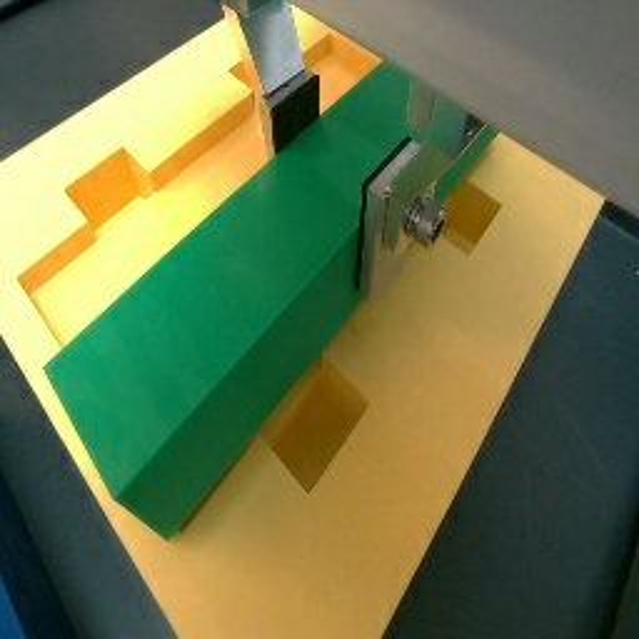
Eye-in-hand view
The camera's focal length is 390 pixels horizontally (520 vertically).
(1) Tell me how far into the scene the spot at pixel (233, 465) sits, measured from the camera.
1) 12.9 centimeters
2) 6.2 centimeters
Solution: 1) 12.9 centimeters
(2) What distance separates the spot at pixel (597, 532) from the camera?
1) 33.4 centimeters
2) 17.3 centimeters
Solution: 2) 17.3 centimeters
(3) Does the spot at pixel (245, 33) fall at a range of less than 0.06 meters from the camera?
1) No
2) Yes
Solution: 1) No
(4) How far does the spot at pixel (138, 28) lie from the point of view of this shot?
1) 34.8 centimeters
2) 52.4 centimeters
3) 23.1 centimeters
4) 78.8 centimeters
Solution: 1) 34.8 centimeters
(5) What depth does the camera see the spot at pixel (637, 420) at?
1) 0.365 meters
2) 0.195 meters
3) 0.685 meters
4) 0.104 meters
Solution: 2) 0.195 meters
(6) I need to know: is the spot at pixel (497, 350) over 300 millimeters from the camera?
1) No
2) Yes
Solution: 1) No
